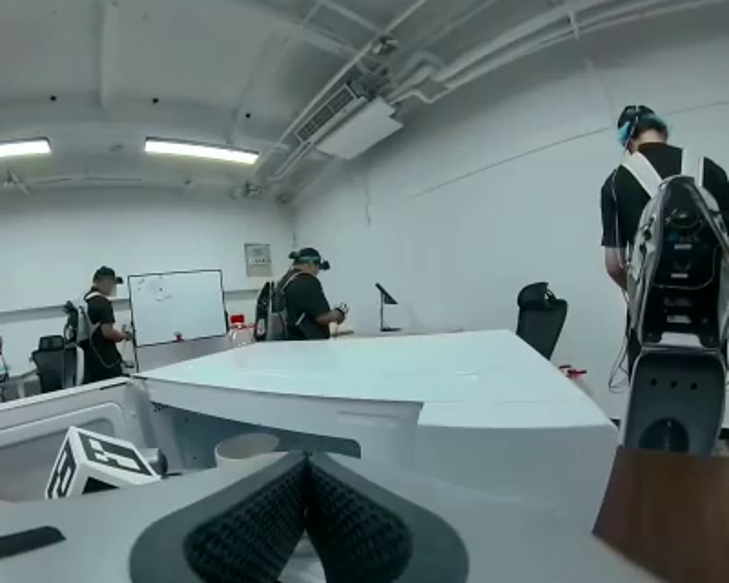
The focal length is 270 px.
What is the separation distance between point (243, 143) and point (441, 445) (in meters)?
3.805

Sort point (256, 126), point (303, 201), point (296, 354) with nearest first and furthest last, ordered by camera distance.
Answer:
point (296, 354), point (256, 126), point (303, 201)

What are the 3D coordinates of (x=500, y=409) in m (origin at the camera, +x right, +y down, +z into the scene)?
(0.072, 0.059, 0.132)

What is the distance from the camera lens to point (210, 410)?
0.216m

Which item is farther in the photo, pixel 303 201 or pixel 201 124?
pixel 303 201

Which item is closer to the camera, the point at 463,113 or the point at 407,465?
the point at 407,465

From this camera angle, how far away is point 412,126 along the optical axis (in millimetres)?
2862

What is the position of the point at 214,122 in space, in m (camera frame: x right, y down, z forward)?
(-1.661, -2.034, 2.703)

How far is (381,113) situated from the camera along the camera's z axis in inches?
98.83

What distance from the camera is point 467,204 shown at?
251.7cm

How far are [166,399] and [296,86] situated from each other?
3362 mm

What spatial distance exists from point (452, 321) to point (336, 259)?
74.43 inches

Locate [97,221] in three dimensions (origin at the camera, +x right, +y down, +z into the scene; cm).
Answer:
(-349.0, -107.2, 264.0)

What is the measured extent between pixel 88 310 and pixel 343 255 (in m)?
2.983

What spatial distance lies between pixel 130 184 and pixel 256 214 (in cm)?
197.2

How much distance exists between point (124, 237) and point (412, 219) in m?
3.711

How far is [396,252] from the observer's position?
123.31 inches

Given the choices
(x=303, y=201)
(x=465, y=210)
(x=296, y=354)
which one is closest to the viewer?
(x=296, y=354)

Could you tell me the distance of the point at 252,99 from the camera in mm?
2623

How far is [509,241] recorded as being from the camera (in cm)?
226.4

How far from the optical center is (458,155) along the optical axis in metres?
2.536

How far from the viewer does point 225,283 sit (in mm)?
3817
